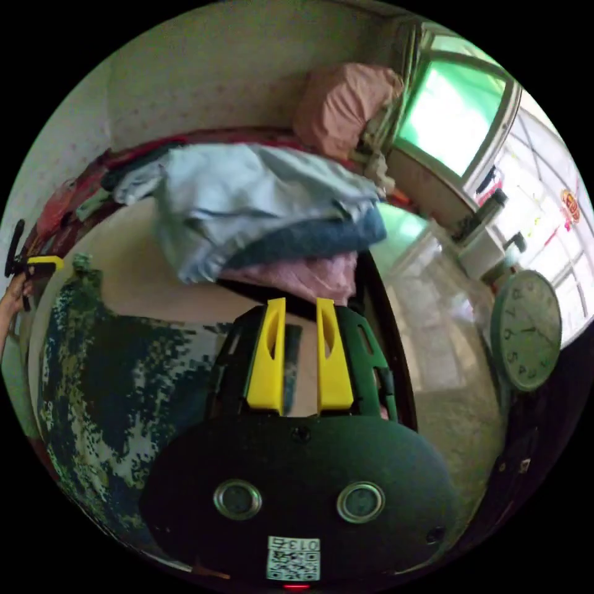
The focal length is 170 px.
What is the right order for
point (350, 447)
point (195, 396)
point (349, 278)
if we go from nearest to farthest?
point (350, 447), point (195, 396), point (349, 278)

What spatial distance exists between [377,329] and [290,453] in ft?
1.213

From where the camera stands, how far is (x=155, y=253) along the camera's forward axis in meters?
0.280

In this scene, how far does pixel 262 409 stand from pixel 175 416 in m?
0.284

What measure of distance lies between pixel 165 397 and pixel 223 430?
0.292 m

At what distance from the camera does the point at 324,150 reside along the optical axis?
36.21 inches

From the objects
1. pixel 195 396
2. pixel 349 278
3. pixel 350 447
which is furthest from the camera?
pixel 349 278

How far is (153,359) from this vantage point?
23.8 cm

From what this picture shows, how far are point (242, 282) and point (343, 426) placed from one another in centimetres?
33.6

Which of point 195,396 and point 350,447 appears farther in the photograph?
point 195,396

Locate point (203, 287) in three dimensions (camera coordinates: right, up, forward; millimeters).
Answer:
(-194, 31, 322)

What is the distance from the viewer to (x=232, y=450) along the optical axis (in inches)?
1.54

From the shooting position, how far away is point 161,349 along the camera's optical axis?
0.251 meters

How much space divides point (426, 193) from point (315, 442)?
1.181 meters

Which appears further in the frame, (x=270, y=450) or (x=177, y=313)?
(x=177, y=313)

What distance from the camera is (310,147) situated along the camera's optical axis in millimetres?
949

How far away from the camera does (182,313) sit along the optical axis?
0.289 meters

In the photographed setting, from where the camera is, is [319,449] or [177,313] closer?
[319,449]

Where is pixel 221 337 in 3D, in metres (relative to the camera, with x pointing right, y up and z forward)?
(-0.137, -0.062, 0.285)

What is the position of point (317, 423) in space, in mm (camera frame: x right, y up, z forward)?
(6, -39, 48)

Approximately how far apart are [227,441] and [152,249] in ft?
1.338

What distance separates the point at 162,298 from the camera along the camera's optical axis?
0.291 meters

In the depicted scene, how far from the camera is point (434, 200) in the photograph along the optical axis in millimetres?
669
